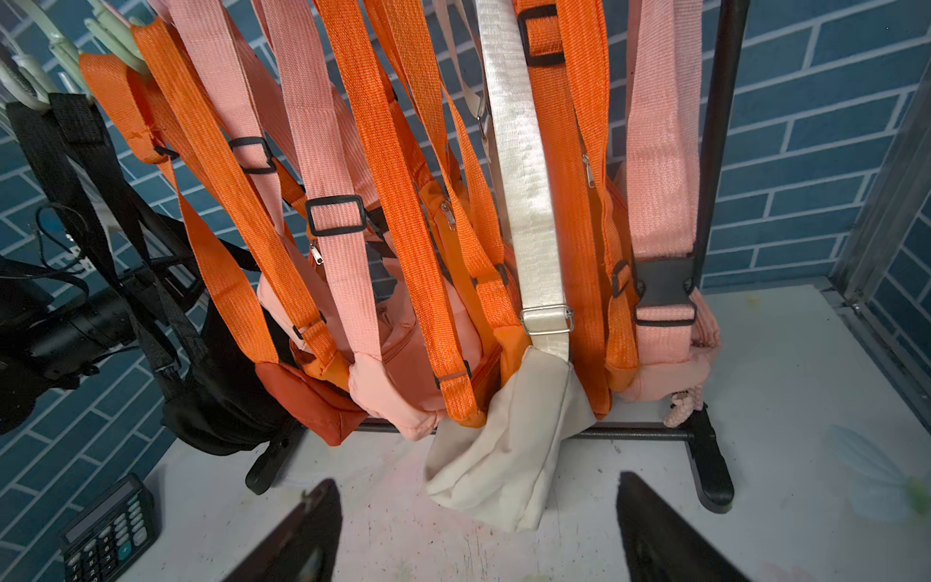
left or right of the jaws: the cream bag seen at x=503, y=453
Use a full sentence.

Measured against the claw, the cream bag seen at x=503, y=453 lies right.

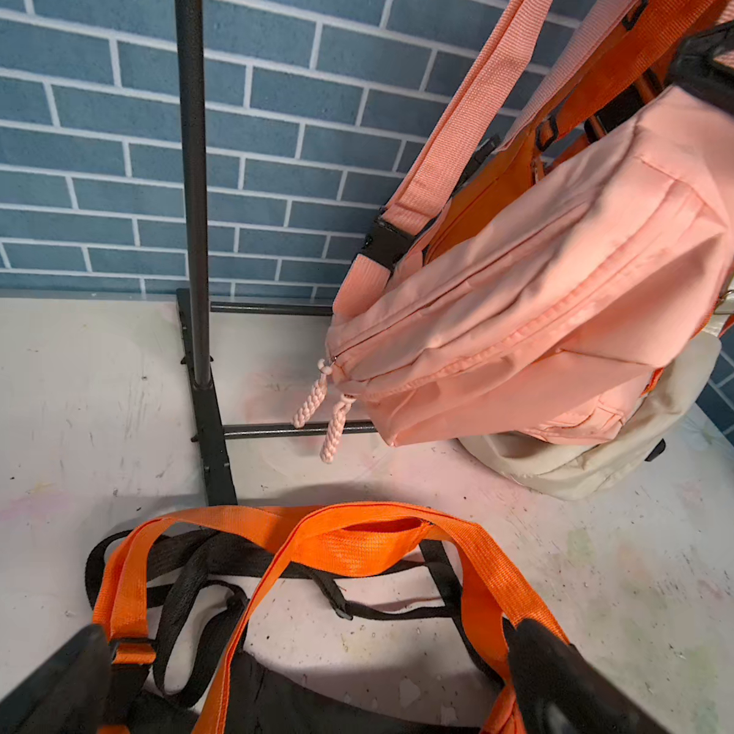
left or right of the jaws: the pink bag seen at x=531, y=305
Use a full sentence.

Measured against the claw, the pink bag seen at x=531, y=305 lies right.

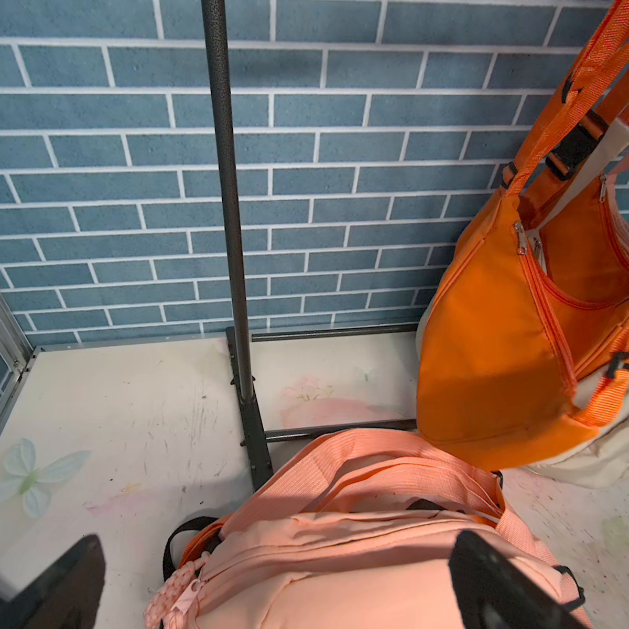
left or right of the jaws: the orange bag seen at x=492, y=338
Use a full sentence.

Measured against the claw, the orange bag seen at x=492, y=338 lies right.

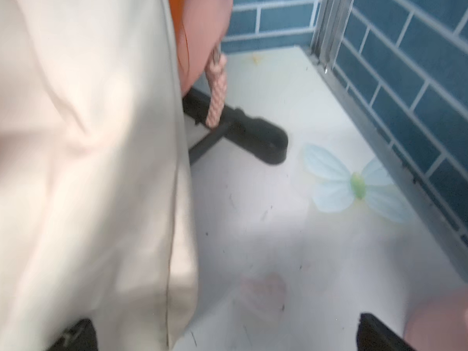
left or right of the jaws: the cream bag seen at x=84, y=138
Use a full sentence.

Measured against the claw, the cream bag seen at x=84, y=138 lies left.

